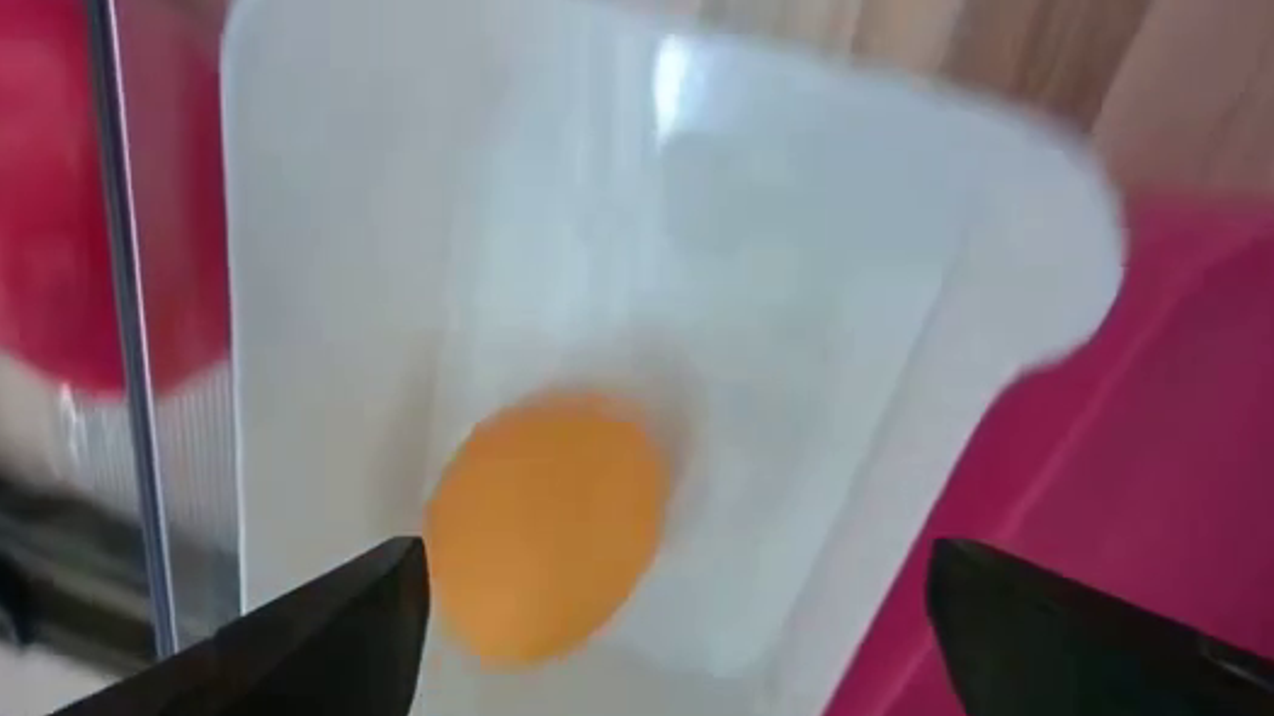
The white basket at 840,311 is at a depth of 19.3 centimeters.
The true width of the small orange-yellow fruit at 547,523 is 7.7 centimeters.
